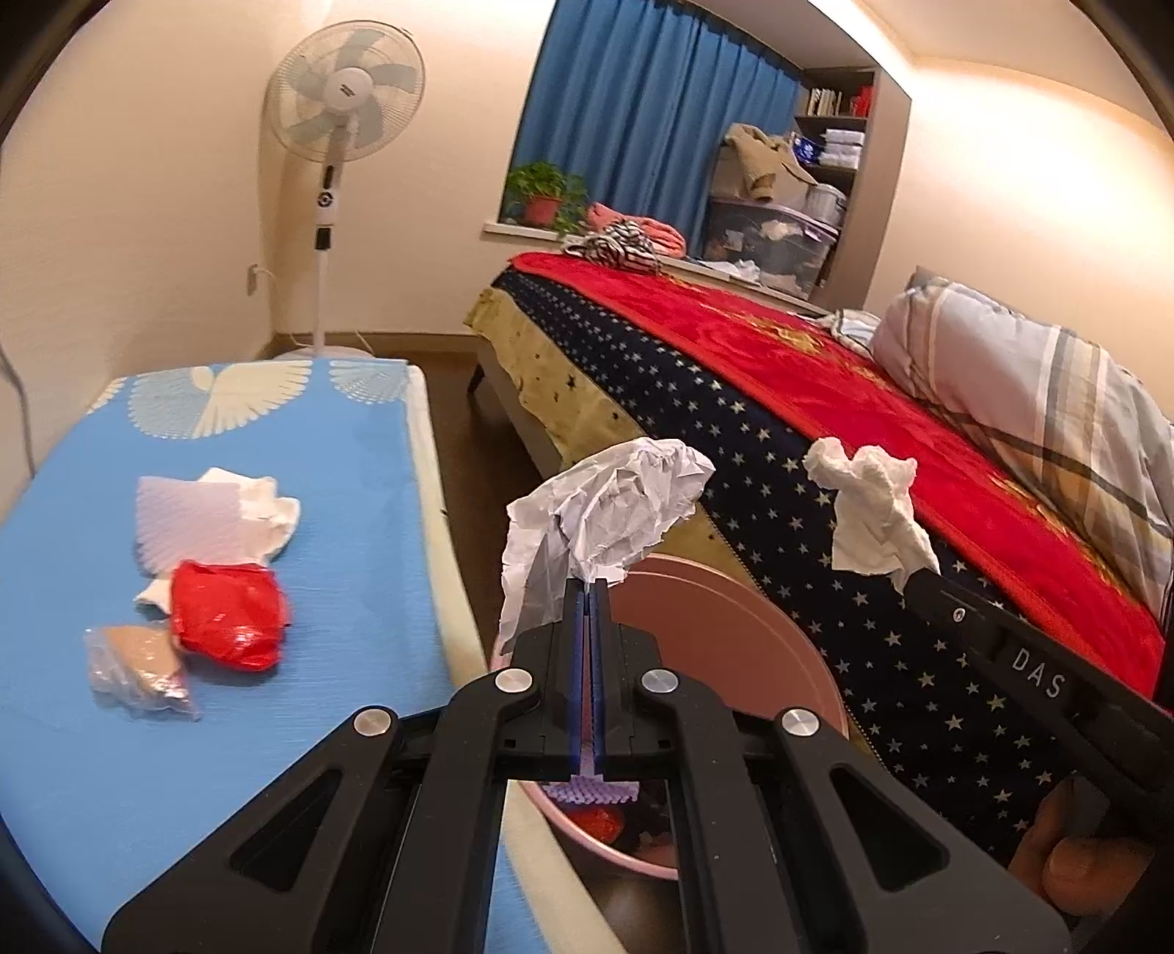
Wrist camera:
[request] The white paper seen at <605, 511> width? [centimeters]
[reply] Just about 3.7 centimeters.
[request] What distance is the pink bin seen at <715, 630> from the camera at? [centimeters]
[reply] Somewhere near 35.6 centimeters.
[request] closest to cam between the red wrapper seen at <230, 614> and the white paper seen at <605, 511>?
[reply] The white paper is closer to the camera.
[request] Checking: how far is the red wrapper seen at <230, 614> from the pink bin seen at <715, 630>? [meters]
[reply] The distance is about 0.351 meters.
